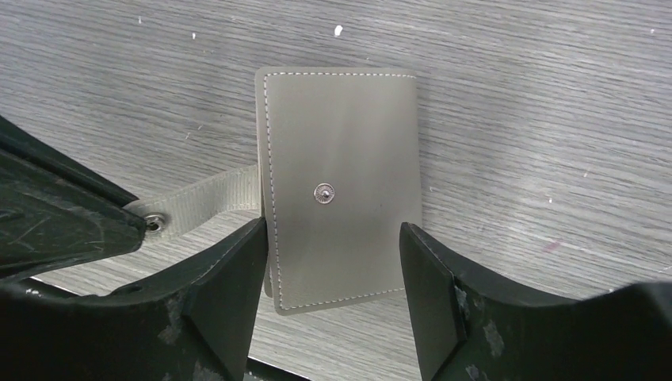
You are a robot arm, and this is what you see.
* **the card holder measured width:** 7.3 cm
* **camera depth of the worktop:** 16.0 cm
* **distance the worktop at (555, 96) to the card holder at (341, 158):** 10.6 cm
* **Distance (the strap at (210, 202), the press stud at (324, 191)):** 4.7 cm
